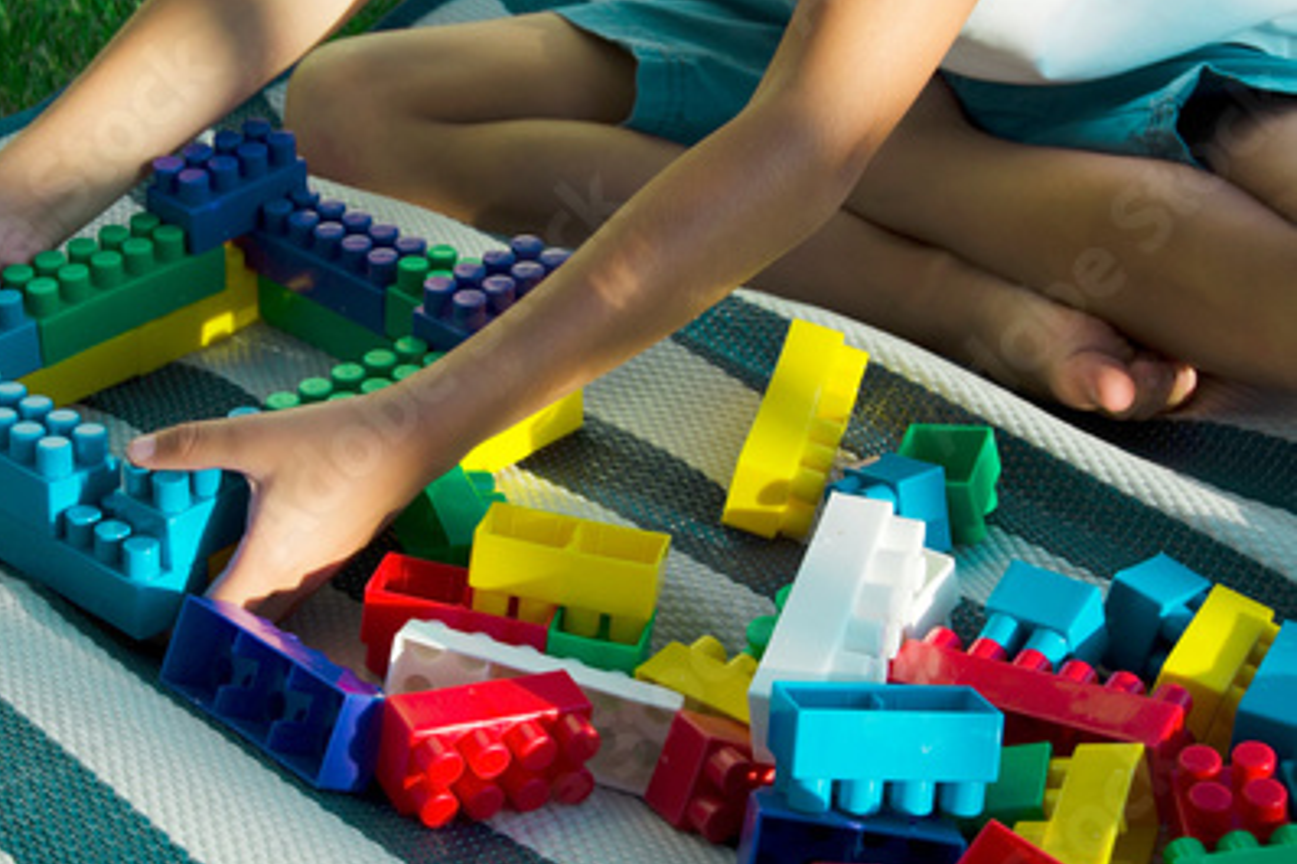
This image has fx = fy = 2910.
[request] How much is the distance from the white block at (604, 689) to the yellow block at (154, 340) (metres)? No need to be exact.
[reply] around 0.27m
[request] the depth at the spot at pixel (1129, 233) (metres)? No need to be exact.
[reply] around 1.03m
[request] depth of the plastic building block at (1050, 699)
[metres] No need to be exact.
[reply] around 0.82m
